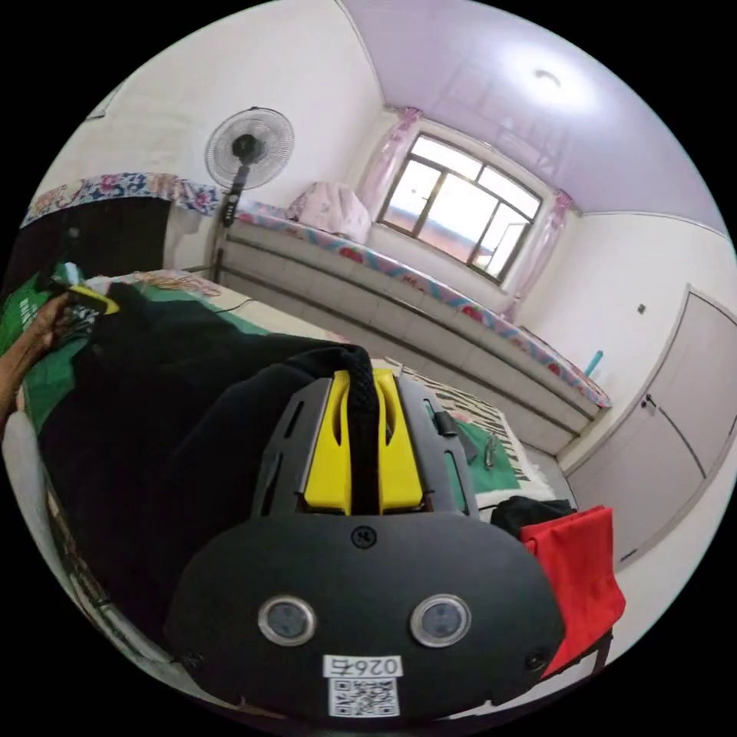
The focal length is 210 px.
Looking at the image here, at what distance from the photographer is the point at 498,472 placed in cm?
58.9

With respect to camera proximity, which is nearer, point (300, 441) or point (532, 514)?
point (300, 441)

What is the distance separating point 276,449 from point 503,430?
0.998 meters

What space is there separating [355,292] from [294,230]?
1.947 feet

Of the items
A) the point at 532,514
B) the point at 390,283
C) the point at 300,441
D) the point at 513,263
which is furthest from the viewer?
the point at 513,263

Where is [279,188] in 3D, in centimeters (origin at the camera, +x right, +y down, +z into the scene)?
(-91.0, -184.4, 156.3)

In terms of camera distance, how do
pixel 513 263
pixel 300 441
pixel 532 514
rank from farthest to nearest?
1. pixel 513 263
2. pixel 532 514
3. pixel 300 441

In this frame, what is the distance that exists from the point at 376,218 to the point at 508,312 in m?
2.571

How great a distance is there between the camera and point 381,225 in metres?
2.787

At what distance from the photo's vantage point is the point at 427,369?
1.474 m

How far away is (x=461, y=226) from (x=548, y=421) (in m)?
3.007

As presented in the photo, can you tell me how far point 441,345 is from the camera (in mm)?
1380

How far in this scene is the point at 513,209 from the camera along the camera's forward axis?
239.7 cm

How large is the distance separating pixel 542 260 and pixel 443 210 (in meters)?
1.689

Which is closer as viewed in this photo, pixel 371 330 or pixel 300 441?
pixel 300 441

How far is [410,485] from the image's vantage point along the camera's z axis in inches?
2.48

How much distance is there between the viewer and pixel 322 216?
6.118ft

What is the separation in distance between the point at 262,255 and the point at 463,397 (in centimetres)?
156.5

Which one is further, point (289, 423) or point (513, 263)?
point (513, 263)

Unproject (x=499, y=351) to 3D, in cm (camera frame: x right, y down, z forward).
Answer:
(87.3, -14.9, 131.8)

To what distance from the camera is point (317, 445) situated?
7.6 centimetres

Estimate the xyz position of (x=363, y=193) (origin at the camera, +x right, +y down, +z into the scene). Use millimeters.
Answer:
(-110, -2578, 2451)

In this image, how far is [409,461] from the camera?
0.230 ft
